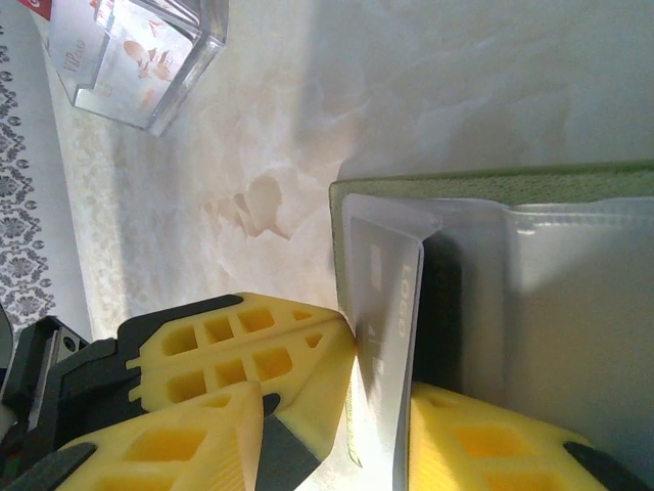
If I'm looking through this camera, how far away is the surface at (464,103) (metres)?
0.098 m.
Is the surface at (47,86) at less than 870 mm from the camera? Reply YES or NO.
YES
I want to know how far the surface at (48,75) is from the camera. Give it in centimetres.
About 53.8 cm from the camera.
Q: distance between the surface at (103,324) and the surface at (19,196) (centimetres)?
That's roughly 24.4 cm.
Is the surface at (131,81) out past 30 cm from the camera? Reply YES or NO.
NO
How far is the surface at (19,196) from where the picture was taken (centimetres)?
About 57.9 cm from the camera.
